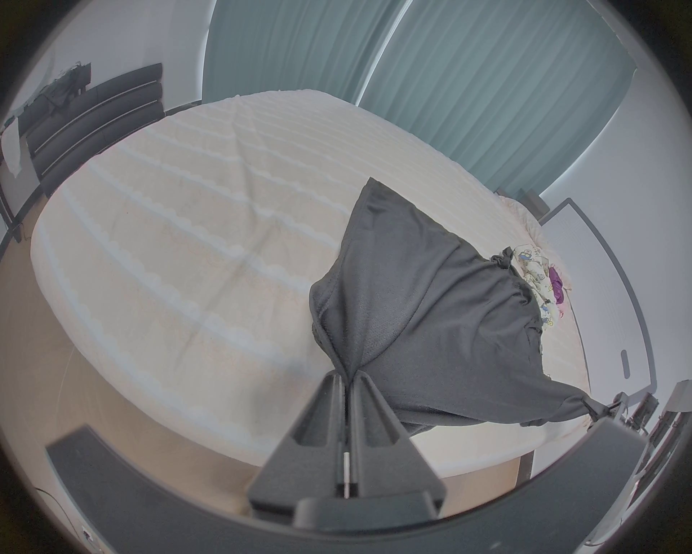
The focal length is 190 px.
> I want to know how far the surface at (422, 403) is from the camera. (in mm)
160 mm.
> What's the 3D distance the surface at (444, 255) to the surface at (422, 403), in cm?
22.3 cm.
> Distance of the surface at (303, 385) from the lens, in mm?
148 mm.
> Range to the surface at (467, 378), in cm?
19.2 cm.
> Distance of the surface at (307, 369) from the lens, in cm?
15.7 cm.
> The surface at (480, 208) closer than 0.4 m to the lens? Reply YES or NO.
NO.
